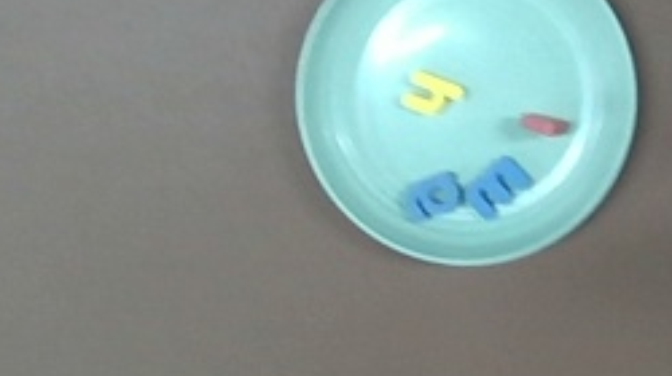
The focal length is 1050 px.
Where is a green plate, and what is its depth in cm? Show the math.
Pixel: (479, 9)
Edges: (297, 96), (635, 96)
Size in pixels = 635 − 297 = 338 px
True size ≈ 20.0 cm
Distance = focal length × true size / size in pixels = 1050 × 20.0 / 338 = 62.1 cm
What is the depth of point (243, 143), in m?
0.647
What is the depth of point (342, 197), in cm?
62.3
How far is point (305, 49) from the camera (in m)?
0.613
